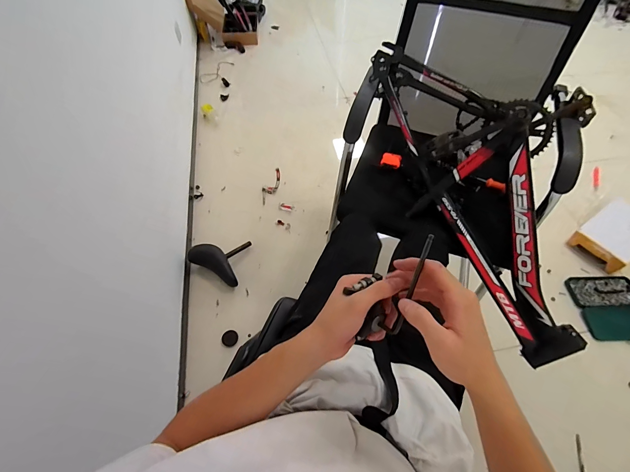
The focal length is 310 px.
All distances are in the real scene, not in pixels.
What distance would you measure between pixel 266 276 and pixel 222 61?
5.519ft

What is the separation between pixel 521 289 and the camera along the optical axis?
2.344 ft

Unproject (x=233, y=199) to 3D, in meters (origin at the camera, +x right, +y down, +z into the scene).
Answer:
(-0.379, -0.173, 1.436)

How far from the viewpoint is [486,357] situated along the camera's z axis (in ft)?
0.952

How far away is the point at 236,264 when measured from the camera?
123.6 centimetres

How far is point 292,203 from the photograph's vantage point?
1.421m

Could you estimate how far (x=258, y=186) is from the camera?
57.97 inches

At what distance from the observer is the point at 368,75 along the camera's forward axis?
829mm

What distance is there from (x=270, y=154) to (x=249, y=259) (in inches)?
25.03

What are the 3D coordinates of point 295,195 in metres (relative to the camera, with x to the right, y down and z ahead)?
(-0.090, -0.193, 1.447)

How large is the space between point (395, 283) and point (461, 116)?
28.36 inches

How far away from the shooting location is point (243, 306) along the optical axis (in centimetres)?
115.3

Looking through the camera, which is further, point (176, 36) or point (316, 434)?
point (176, 36)

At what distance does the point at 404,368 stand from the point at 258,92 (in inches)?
74.30

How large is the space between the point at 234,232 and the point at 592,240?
145.0 centimetres

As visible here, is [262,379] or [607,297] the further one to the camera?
[607,297]

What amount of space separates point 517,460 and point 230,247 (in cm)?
111.3

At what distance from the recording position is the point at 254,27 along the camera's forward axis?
2.301 metres

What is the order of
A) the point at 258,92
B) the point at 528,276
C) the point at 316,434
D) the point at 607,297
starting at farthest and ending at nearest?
the point at 258,92 > the point at 607,297 > the point at 528,276 > the point at 316,434

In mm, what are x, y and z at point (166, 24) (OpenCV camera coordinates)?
(-766, -1095, 1588)

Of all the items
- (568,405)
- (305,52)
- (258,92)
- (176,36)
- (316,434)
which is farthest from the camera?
(305,52)

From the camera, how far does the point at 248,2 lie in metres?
2.313

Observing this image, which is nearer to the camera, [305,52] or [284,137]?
[284,137]
